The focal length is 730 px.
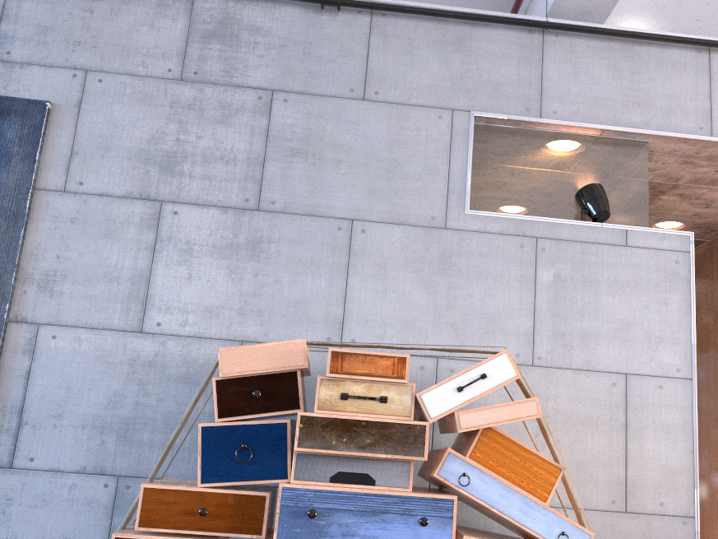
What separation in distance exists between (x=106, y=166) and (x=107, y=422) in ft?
4.34

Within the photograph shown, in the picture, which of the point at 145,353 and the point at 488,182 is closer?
the point at 145,353

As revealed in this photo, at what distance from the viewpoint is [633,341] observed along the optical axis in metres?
3.79

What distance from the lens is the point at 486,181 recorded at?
408 cm

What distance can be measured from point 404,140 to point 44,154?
6.24 ft

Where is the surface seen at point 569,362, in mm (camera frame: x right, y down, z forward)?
(1101, 486, 3757)

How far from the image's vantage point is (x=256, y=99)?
13.2 feet

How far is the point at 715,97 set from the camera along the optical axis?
163 inches

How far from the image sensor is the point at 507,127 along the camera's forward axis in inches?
164

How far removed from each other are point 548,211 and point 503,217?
0.31m

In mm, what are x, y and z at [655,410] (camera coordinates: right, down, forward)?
(1547, 733, 3719)

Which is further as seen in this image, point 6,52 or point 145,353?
point 6,52

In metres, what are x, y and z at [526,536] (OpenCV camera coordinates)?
(0.72, 1.14, 3.08)

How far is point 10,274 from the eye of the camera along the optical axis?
373 cm

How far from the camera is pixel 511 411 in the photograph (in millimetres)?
2916

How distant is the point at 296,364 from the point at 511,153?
1.91 meters

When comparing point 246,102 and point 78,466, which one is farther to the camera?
point 246,102

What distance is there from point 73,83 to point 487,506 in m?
3.04

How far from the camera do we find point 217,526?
2.88 meters

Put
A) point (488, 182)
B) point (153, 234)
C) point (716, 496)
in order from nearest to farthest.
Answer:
point (153, 234), point (488, 182), point (716, 496)

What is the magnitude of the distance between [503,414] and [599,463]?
1.06 m

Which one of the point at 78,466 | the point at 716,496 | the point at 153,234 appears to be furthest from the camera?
the point at 716,496

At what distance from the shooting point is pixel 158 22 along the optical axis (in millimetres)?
4107
